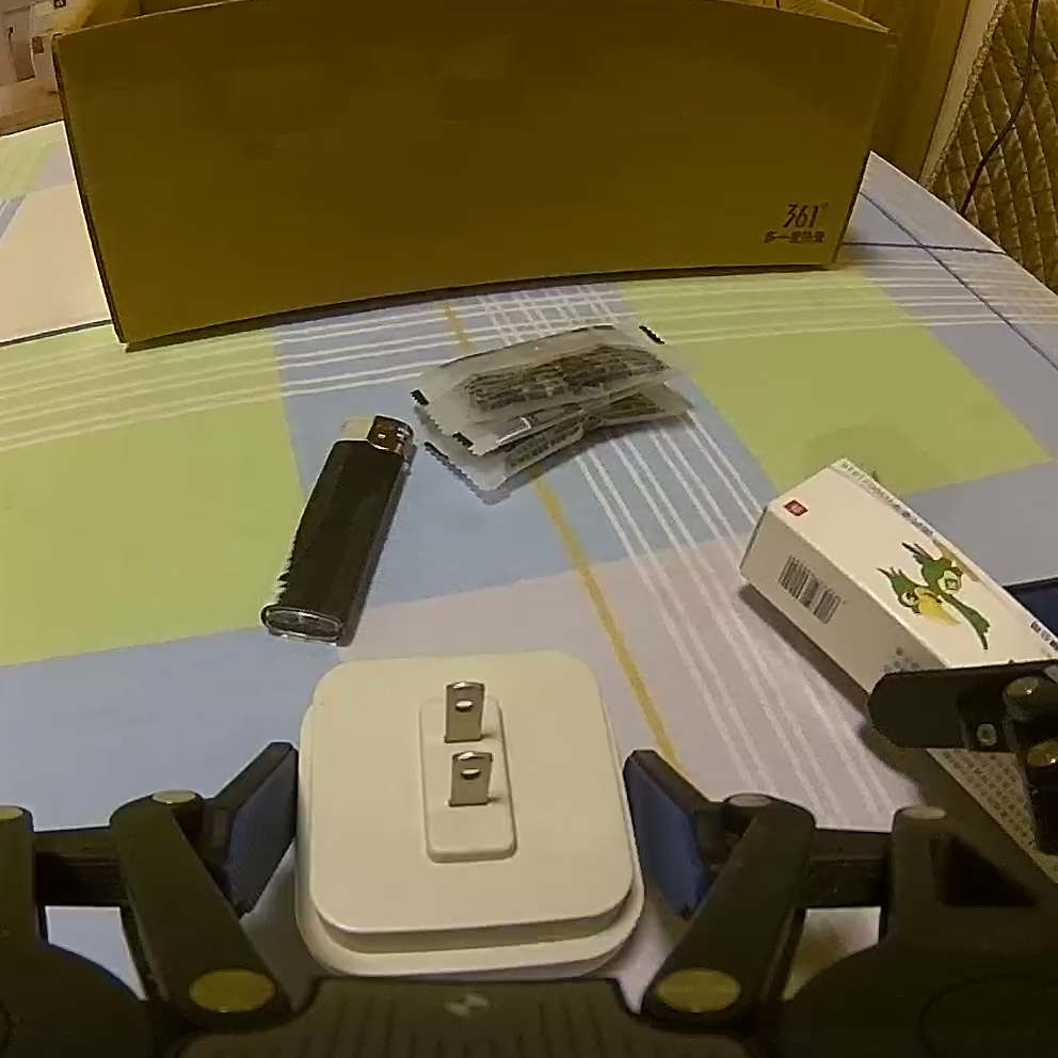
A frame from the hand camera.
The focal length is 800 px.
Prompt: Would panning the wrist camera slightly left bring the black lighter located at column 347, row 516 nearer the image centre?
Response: Yes

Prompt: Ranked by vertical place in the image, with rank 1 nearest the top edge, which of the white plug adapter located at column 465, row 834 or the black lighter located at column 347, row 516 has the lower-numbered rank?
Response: The black lighter

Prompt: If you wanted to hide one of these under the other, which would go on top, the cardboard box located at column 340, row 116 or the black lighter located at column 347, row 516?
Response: The cardboard box

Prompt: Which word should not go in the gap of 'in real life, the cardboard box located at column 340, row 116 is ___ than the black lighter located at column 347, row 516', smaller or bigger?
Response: Smaller

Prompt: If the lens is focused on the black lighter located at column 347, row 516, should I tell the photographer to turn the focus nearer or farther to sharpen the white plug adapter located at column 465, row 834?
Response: Nearer

